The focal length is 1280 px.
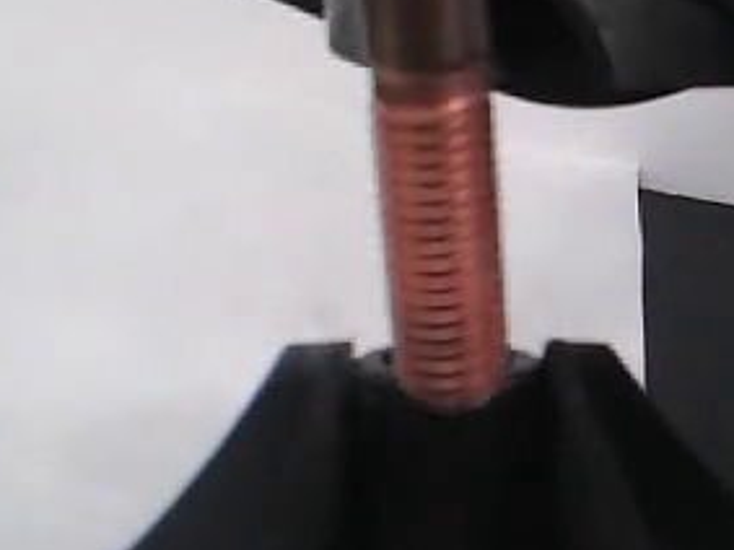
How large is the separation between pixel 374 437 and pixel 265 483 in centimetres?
1.7

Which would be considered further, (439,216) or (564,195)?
(564,195)

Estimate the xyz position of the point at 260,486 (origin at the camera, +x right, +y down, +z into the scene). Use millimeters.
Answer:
(-7, 14, 92)

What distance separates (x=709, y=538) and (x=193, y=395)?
0.47 metres

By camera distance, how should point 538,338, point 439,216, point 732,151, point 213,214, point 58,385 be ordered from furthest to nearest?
1. point 732,151
2. point 213,214
3. point 538,338
4. point 58,385
5. point 439,216

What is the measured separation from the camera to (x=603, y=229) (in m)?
0.71

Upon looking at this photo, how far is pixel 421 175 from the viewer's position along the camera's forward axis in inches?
3.81

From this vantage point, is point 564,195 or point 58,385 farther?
point 564,195

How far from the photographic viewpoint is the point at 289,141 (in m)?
0.76

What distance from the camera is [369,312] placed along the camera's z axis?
612 millimetres

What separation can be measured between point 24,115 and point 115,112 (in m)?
0.05

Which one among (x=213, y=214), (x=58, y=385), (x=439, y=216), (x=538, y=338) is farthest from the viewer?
(x=213, y=214)

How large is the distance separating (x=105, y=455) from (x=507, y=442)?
1.387 feet

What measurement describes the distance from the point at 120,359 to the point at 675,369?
0.826 feet

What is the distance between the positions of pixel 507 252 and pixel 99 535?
0.28m

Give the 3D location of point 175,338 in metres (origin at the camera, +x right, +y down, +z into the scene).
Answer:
(-0.084, 0.027, 0.580)

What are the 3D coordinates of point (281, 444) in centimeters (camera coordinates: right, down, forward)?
(-0.6, 1.2, 9.7)

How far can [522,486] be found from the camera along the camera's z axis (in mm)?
108

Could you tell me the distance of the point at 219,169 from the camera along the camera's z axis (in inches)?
28.27

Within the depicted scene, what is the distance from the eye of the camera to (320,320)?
604 mm

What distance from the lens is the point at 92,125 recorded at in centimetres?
74.7

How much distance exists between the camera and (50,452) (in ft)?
1.67

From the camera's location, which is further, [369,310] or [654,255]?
[654,255]
